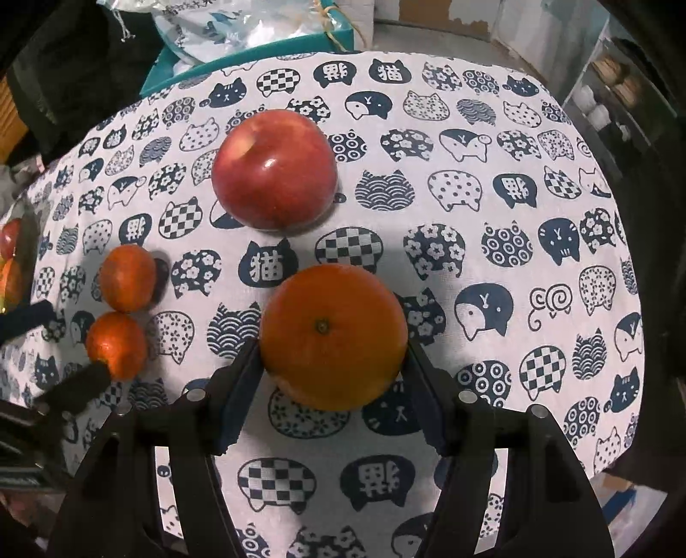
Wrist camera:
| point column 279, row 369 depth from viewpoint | 0.095 meters |
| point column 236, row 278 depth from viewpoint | 0.160 meters |
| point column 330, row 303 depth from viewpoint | 0.094 meters |
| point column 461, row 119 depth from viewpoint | 0.179 meters |
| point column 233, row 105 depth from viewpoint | 0.196 meters |
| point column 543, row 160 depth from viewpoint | 0.152 meters |
